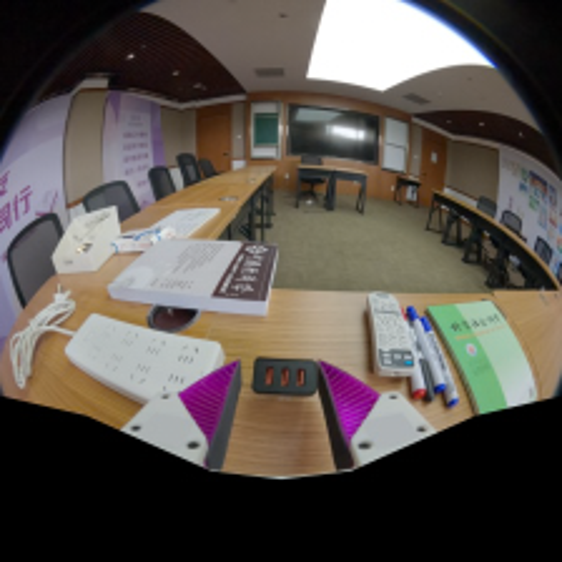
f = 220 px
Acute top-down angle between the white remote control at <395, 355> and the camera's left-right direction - 79 degrees
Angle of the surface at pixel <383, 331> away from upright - 88 degrees
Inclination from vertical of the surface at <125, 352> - 90 degrees
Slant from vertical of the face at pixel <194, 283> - 88 degrees
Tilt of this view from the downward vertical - 57 degrees
